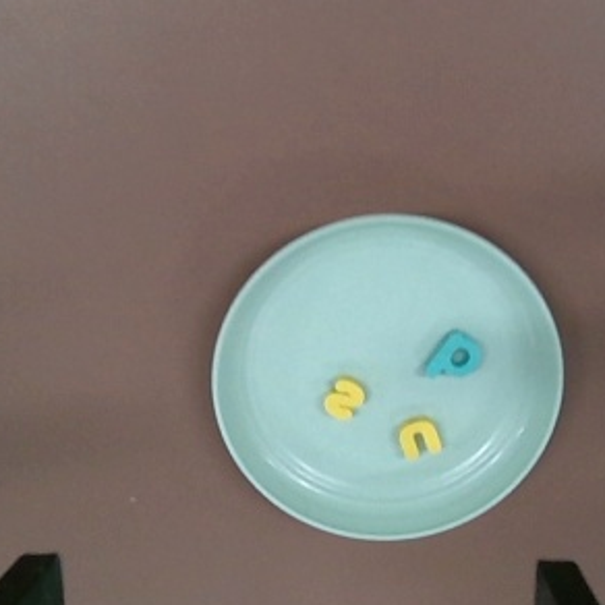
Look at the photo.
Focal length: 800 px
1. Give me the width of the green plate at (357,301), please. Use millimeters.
197
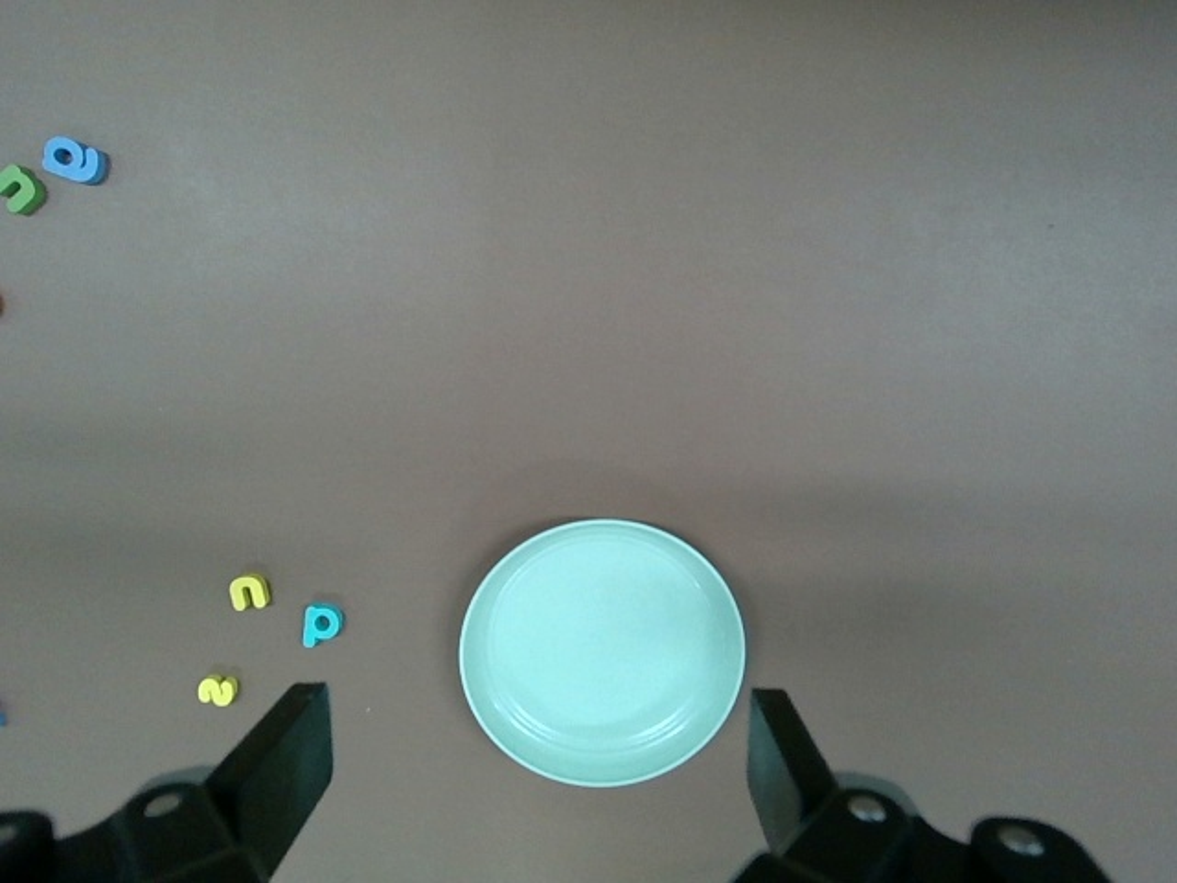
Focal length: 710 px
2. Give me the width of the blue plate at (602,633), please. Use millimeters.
197
